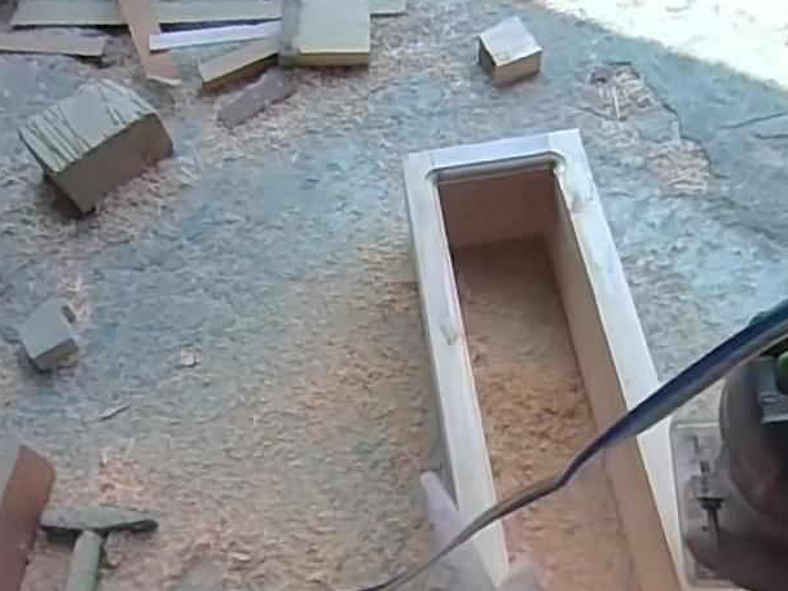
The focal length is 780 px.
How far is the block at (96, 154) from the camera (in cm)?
82.2
